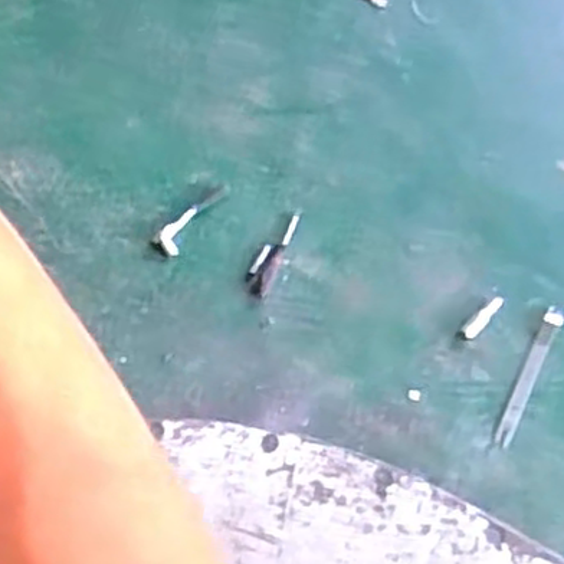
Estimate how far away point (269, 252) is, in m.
1.506
